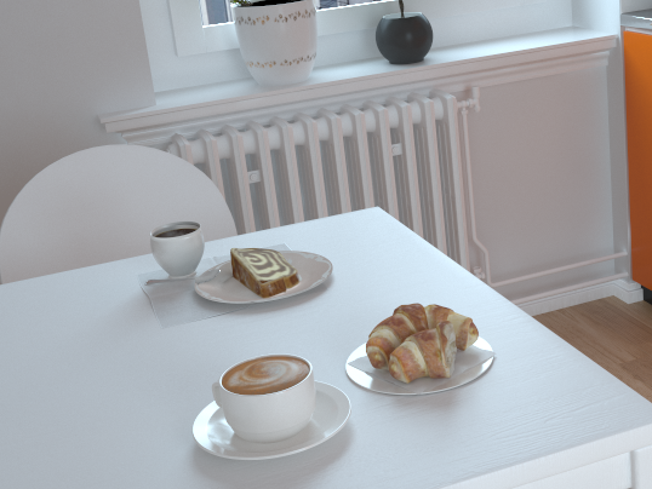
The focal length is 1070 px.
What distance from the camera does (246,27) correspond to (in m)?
2.68

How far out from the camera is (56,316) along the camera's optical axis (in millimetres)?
1485

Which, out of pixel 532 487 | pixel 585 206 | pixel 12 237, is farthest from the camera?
pixel 585 206

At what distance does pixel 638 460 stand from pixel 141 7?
2.09 meters

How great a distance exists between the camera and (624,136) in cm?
302

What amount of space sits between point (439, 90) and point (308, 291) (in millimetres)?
1492

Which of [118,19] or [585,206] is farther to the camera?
[585,206]

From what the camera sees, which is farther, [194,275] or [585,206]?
[585,206]

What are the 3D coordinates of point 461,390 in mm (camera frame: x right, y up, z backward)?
(143, -154, -1134)

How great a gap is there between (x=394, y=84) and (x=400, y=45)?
0.35ft

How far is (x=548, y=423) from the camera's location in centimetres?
105

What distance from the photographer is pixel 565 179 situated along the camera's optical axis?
10.2ft

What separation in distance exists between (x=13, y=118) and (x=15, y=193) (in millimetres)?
183

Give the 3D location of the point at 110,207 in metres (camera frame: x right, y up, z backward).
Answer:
(-0.39, 0.07, -2.00)

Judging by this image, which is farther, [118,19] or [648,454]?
[118,19]

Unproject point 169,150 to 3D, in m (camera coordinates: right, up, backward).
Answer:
(-0.38, 0.23, -2.64)

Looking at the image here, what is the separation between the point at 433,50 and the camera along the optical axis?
3015 millimetres

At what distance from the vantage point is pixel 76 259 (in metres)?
1.97

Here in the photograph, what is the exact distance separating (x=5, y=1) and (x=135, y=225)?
818mm

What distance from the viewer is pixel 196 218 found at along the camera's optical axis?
2053 millimetres

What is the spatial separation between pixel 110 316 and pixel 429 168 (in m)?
1.49

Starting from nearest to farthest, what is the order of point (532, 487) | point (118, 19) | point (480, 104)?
point (532, 487), point (118, 19), point (480, 104)

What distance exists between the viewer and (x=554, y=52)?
2.90 meters
